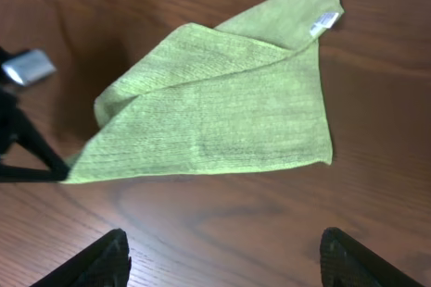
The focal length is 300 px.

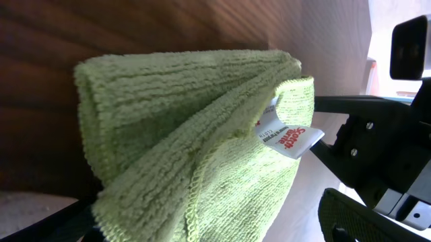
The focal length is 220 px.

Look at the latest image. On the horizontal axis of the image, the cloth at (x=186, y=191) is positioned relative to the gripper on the left.
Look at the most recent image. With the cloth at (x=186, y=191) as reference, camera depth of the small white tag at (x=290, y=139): farther.
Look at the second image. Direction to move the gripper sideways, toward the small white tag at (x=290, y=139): right.
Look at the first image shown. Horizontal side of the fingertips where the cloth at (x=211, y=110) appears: left
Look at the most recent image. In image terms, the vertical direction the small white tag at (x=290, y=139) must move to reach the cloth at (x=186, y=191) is down.
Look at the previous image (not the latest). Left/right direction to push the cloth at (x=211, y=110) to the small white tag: right.
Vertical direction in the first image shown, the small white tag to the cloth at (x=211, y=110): down.
